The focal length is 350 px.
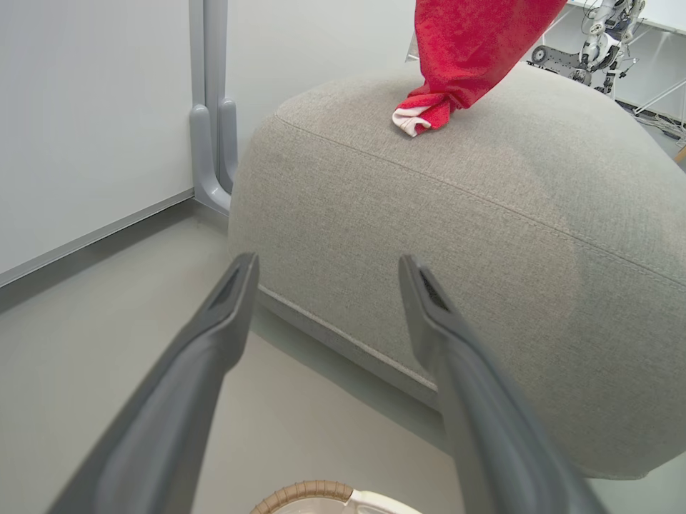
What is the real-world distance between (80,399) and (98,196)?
28.9cm

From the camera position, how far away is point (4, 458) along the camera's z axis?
335mm

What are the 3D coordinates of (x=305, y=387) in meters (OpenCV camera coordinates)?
(-0.052, 0.183, 0.490)

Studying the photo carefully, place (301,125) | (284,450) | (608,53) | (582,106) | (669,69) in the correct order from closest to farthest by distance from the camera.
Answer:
1. (301,125)
2. (284,450)
3. (582,106)
4. (608,53)
5. (669,69)

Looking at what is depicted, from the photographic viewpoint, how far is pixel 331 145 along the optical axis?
351mm

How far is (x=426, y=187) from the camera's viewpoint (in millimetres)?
325

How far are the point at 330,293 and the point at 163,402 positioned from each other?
13.43 inches

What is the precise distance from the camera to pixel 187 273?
23.39 inches

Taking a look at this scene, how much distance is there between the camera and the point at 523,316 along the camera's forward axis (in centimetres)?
31.5

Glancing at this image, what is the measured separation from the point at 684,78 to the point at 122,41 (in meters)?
4.078

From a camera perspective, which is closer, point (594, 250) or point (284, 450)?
point (594, 250)

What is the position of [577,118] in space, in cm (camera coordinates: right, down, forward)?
(31.8, -18.8, 47.9)

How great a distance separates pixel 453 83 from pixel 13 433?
603mm

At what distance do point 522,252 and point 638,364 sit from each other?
13.1cm

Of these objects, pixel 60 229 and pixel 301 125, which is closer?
pixel 301 125

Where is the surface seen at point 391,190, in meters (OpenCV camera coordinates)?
(0.046, -0.063, 0.331)

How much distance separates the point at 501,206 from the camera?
312 mm

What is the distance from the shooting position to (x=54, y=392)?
1.303 ft

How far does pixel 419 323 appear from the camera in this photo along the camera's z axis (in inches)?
3.63

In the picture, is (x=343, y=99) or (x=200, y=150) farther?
(x=200, y=150)

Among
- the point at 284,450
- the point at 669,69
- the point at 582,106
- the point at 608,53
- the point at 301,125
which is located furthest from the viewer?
the point at 669,69

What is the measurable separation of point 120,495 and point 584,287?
339 mm

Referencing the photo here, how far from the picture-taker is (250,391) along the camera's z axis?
0.464 metres
